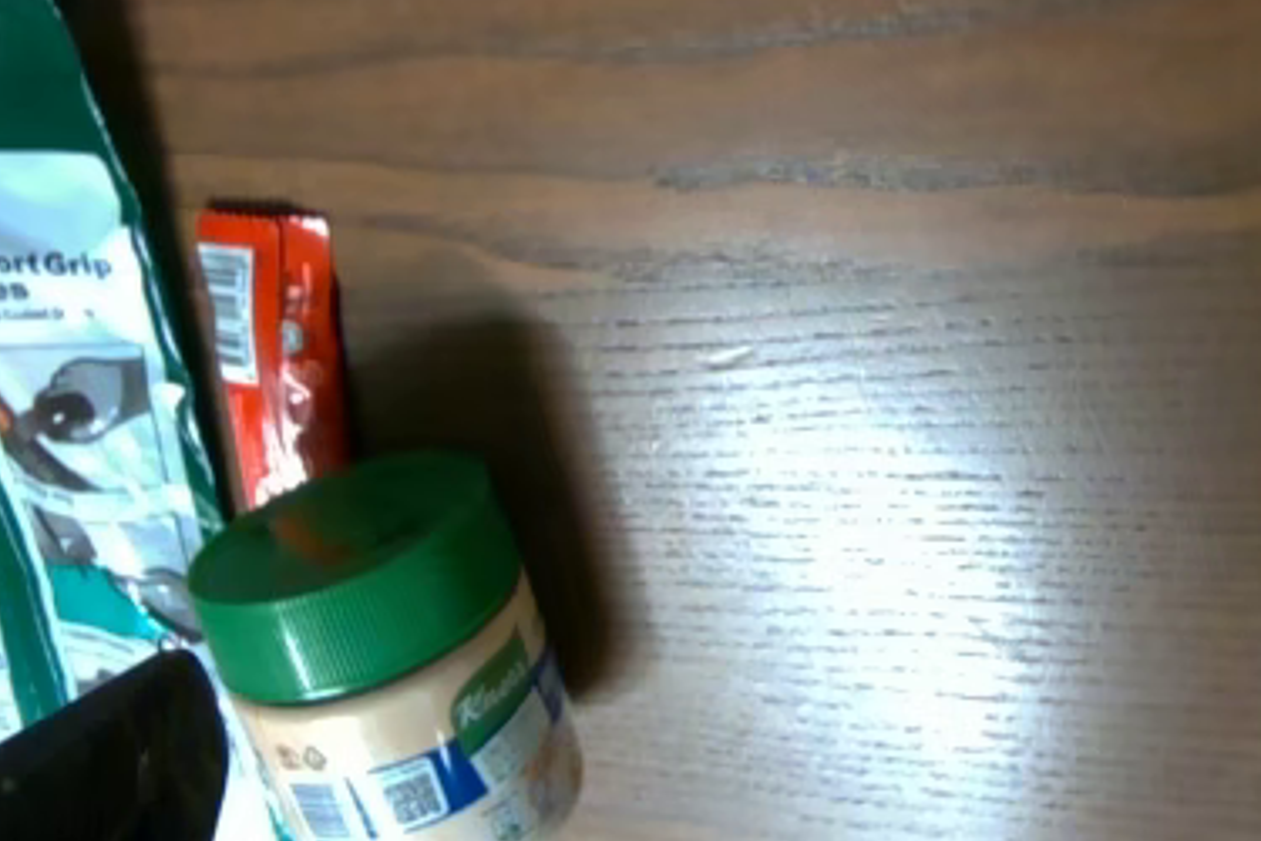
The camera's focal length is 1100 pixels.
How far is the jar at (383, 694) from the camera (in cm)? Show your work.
Physical size ≈ 6.0 cm
Edges: (257, 745), (541, 632)
Size in the image = √((541 - 257)² + (745 - 632)²) = 306 px
Depth = focal length · physical size / size in the image = 1100 · 6.0 / 306 = 21.6 cm
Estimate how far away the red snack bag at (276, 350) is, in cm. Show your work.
Physical size ≈ 3.0 cm
Edges: (219, 360), (338, 340)
Size in the image = √((338 - 219)² + (360 - 340)²) = 121 px
Depth = focal length · physical size / size in the image = 1100 · 3.0 / 121 = 27.3 cm
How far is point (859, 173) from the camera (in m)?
0.213
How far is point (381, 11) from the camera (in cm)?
22.6
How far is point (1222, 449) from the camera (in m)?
0.214
